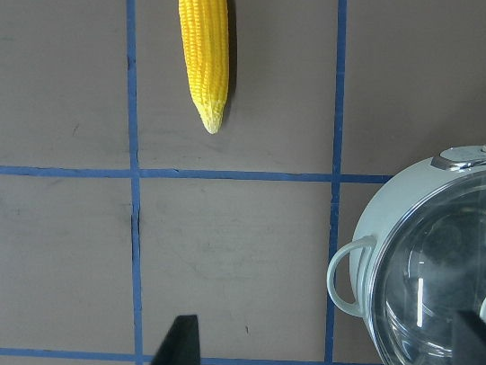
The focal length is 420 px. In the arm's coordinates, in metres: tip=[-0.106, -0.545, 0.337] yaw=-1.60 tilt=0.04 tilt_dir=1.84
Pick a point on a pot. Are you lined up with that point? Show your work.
Pot: pixel (470, 229)
Where the gripper would land: (310, 188)
Offset right in the picture ≈ 0.166 m
Offset up in the picture ≈ -0.035 m
Picture right, in the arm's axes = (cos(yaw), sin(yaw)) = (cos(-1.60), sin(-1.60)) = (-0.029, -1.000)
Picture up, in the arm's axes = (-sin(yaw), cos(yaw)) = (1.000, -0.029)
Move = offset right * picture right + offset up * picture up = 0.166 * (-0.029, -1.000) + (-0.035) * (1.000, -0.029) = (-0.040, -0.165) m
Goal = tip + move = (-0.106, -0.545) + (-0.040, -0.165) = (-0.146, -0.710) m
Length of the move = sqrt((-0.040)^2 + (-0.165)^2) = 0.170 m
Lined up (within 0.02 m)? 0.170 >= 0.02, so no
